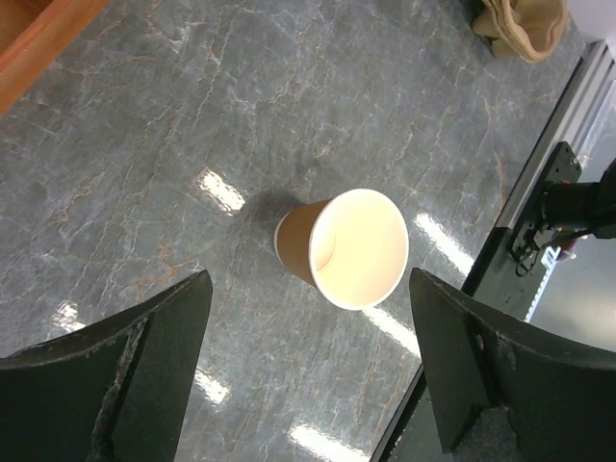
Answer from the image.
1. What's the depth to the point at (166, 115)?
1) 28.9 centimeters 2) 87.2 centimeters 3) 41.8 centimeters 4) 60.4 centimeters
1)
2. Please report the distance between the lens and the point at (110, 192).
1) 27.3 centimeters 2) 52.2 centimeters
1)
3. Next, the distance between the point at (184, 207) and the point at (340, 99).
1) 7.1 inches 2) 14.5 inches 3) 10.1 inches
1)
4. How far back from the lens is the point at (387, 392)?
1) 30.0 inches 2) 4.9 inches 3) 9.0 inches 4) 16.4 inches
4)
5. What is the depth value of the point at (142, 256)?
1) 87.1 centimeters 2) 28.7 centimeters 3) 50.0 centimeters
2)
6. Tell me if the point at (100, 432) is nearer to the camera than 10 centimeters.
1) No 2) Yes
2)
